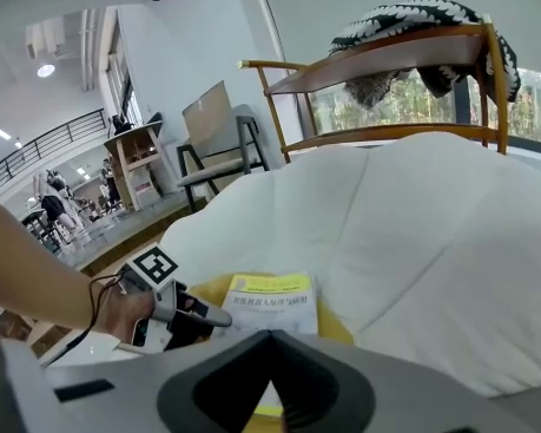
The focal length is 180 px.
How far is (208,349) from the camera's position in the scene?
0.066 metres

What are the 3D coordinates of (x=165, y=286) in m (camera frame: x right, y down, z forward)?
(-0.150, 0.095, 0.217)

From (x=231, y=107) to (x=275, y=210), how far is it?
104.0 centimetres

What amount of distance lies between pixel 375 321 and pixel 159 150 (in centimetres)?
202.2

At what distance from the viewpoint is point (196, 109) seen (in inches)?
51.82

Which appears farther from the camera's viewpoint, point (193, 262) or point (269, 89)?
point (269, 89)

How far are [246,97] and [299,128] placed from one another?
1.268ft

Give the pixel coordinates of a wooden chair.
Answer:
[406, 71]

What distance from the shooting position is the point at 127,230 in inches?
52.05

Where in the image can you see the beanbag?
(441,250)

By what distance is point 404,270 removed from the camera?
0.218 metres

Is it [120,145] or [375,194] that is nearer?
[375,194]

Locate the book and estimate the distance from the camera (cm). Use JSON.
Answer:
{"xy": [270, 303], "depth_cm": 31.4}

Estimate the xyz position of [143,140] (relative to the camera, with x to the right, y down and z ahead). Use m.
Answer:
(-1.444, -0.909, 1.747)

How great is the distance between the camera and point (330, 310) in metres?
0.281

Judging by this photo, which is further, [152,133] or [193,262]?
[152,133]

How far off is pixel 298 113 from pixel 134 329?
1.290 m

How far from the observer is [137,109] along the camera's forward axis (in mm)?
2966

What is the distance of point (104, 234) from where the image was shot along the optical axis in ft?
3.987

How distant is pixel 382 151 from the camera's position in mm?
325
